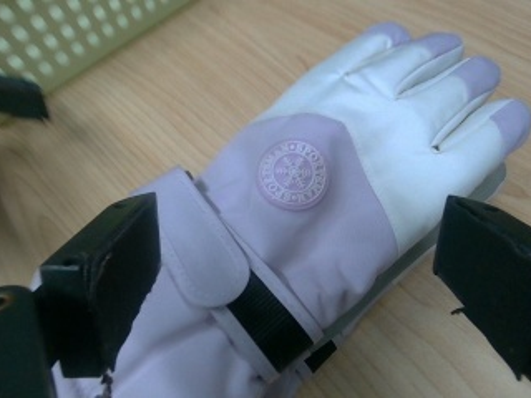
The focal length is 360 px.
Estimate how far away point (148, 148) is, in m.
0.261
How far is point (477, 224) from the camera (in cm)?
7.9
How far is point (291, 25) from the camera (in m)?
0.318
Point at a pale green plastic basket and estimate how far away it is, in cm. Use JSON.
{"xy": [34, 38], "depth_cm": 26.4}
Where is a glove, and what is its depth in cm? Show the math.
Pixel: (382, 136)
Endpoints: (221, 153), (369, 289)
Size in pixels = √((369 − 221)² + (289 − 153)²) = 201 px
Actual size ≈ 8.9 cm
Depth = focal length × actual size / size in pixels = 360 × 8.9 / 201 = 15.9 cm
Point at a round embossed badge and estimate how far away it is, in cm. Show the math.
Pixel: (292, 174)
Endpoints: (259, 175), (327, 175)
Size in pixels = 327 − 259 = 68 px
Actual size ≈ 2.7 cm
Depth = focal length × actual size / size in pixels = 360 × 2.7 / 68 = 14.3 cm
